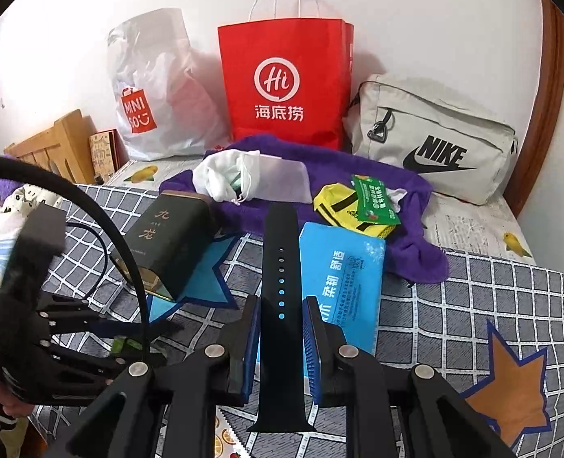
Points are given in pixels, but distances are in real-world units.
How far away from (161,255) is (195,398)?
0.204 meters

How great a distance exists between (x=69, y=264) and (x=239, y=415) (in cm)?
34.8

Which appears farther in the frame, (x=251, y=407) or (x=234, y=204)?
(x=234, y=204)

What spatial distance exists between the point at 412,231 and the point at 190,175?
1.048 ft

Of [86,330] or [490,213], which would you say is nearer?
[86,330]

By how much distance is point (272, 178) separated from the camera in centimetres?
37.6

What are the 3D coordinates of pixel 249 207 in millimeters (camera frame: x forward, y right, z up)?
(312, -40, 27)

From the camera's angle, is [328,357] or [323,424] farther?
[323,424]

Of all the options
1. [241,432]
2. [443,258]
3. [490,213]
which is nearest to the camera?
[241,432]

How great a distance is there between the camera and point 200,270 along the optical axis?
0.953 feet

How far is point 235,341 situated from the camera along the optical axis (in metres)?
0.080

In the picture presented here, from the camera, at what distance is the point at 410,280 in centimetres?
26.4

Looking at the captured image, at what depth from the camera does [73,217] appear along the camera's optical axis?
0.374 meters

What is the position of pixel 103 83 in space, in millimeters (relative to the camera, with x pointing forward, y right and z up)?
(596, -615, 514)

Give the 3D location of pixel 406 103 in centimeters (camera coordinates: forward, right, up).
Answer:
(35.7, 21.5, 21.9)

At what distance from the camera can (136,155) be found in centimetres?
51.5

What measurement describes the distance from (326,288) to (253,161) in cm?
24.5

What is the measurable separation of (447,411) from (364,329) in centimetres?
13.2

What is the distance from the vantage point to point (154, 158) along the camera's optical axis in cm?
50.6

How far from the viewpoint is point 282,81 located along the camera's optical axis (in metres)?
0.391

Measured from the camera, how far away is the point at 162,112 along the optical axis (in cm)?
40.5

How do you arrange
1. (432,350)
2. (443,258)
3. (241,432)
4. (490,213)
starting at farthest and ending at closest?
(490,213) → (443,258) → (432,350) → (241,432)

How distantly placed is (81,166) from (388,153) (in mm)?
1042
